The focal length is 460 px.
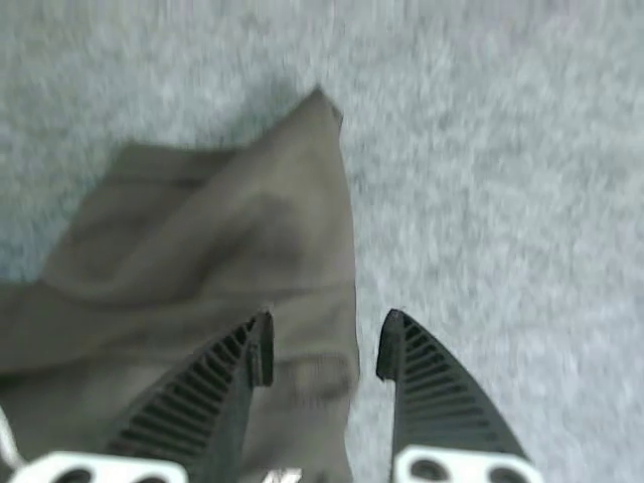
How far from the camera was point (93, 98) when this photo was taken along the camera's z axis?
19.4 centimetres

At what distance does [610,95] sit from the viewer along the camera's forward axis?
7.68 inches

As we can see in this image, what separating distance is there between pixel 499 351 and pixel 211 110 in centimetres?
15.7

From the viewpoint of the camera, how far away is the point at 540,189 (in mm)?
193

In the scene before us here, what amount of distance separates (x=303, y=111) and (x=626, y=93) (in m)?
0.138

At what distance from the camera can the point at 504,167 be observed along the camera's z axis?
193 mm

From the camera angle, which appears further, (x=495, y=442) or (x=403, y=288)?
(x=403, y=288)

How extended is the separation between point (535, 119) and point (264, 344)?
15.1 centimetres

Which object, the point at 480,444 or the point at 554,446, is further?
the point at 554,446

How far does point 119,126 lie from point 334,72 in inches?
3.69

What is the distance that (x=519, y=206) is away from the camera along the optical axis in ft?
0.631

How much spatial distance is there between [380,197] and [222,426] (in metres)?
0.124

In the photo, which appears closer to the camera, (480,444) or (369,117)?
(480,444)

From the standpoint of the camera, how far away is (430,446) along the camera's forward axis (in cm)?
7.9

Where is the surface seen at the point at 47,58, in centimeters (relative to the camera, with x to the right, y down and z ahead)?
(-11.4, -7.5, 19.5)

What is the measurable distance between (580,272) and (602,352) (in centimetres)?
3.4

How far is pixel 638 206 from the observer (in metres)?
0.193

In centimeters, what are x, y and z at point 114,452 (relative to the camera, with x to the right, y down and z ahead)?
(-3.4, 3.6, 7.7)

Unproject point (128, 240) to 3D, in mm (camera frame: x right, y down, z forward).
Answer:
(-71, 2, 175)

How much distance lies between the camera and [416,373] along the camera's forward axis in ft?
0.325

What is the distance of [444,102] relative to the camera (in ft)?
0.638
